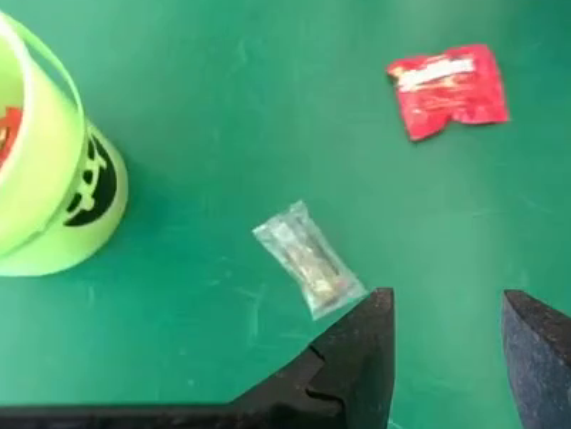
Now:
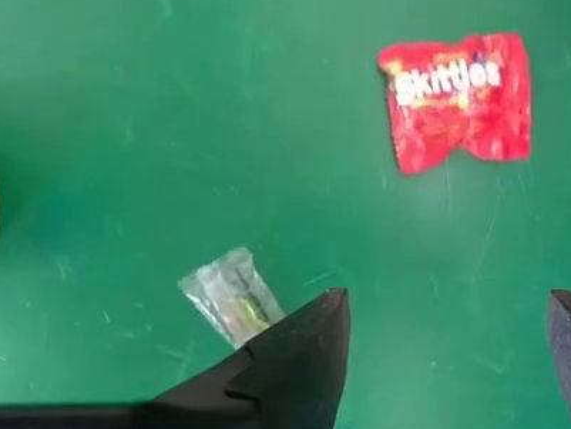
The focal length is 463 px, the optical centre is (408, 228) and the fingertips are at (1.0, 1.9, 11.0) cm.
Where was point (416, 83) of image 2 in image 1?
[415, 77]
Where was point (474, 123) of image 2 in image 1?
[461, 100]
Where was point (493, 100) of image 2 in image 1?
[472, 83]
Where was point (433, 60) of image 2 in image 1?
[425, 62]
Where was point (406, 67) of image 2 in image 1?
[406, 69]
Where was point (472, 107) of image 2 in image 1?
[458, 90]
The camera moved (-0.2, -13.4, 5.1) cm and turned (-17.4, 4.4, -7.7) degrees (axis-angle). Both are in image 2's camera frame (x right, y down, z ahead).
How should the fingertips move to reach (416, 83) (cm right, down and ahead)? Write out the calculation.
In image 1: (415, 77)
Lens distortion: small
Corrected for the turn = (415, 77) rotated by (17.4, -4.4, 7.7) degrees = (412, -101)
Shift in y = -101 − 83 = -184 px
Pixels from centre = -101 − 228 = -329 px
Depth = (focal length × move down − pixels from centre × move ahead) / shift = (463 × (-13.4) − (-329) × 5.1) / (-184) = (-6204.2 − (-1677.9)) / (-184) = -4526.3 / (-184) = 24.6 cm
Right of the camera = (x − centre x) × depth / focal length = (416 − 408) × 24.6 / 463 = 0.4 cm
Down from the camera = (y − centre y) × depth / focal length = (83 − 228) × 24.6 / 463 = -7.7 cm
From the fingertips = (right, down, depth) − fingertips = (0.4, -7.7, 24.6) − (1.0, 1.9, 11.0) = (-0.6, -9.6, 13.6) cm
Between the fingers? no
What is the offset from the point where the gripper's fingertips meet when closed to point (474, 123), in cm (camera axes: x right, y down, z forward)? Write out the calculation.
In image 1: (461, 100)
Lens distortion: small
Corrected for the turn = (461, 100) rotated by (17.4, -4.4, 7.7) degrees = (459, -61)
Shift in y = -61 − 123 = -184 px
Pixels from centre = -61 − 228 = -289 px
Depth = (focal length × move down − pixels from centre × move ahead) / shift = (463 × (-13.4) − (-289) × 5.1) / (-184) = (-6204.2 − (-1473.9)) / (-184) = -4730.3 / (-184) = 25.7 cm
Right of the camera = (x − centre x) × depth / focal length = (474 − 408) × 25.7 / 463 = 3.7 cm
Down from the camera = (y − centre y) × depth / focal length = (123 − 228) × 25.7 / 463 = -5.8 cm
From the fingertips = (right, down, depth) − fingertips = (3.7, -5.8, 25.7) − (1.0, 1.9, 11.0) = (2.7, -7.7, 14.7) cm
Between the fingers? no
